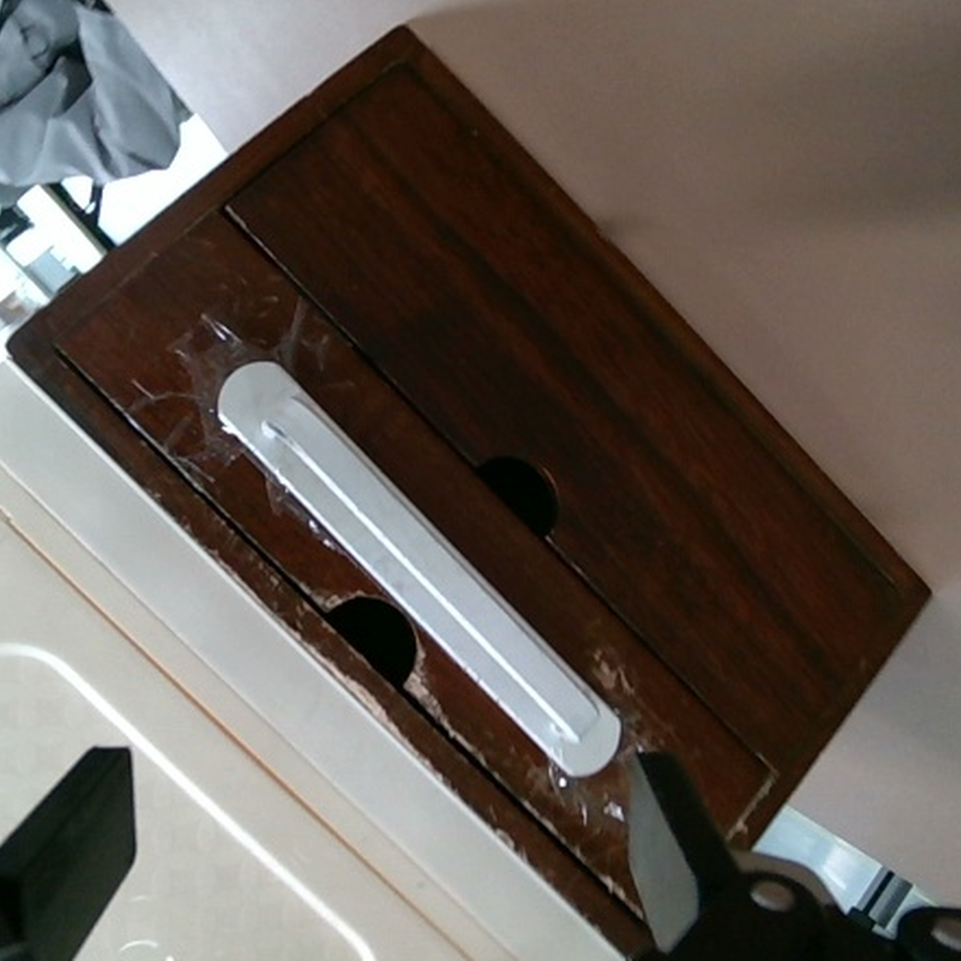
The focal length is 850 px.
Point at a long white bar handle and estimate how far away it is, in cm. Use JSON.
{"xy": [412, 558], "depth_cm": 29.3}
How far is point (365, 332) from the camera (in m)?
0.333
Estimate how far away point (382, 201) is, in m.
0.341
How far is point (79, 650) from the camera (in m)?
0.297
